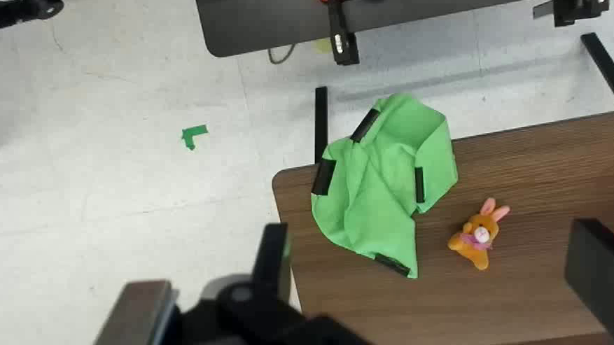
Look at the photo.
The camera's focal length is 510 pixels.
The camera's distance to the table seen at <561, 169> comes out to 0.6 m.
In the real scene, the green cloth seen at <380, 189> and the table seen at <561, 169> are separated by 0.2 m, point to point.
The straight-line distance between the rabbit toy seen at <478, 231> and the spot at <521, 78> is 0.8 m.
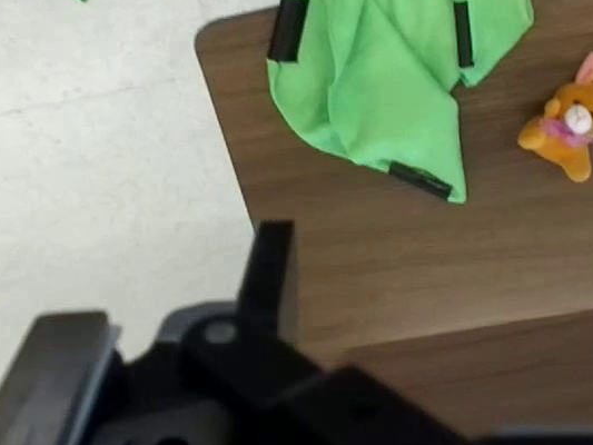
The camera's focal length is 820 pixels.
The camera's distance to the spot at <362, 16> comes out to 0.6 m.
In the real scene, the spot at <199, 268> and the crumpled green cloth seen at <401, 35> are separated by 1.1 m, point to point.
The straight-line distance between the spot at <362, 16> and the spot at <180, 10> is 0.9 m.
